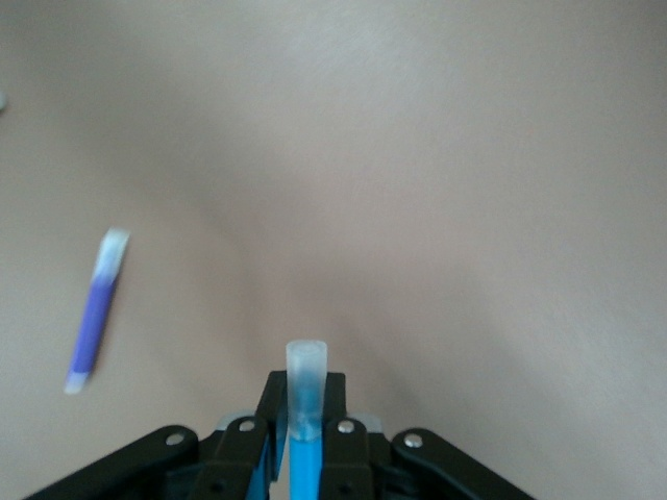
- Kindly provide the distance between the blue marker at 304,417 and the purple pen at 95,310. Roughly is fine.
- 24 cm.
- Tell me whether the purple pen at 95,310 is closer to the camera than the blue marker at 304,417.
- No.
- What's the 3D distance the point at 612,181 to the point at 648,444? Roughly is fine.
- 18 cm.
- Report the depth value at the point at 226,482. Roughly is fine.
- 9 cm.
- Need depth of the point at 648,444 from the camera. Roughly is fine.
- 27 cm.
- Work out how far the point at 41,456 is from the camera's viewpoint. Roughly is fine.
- 36 cm.
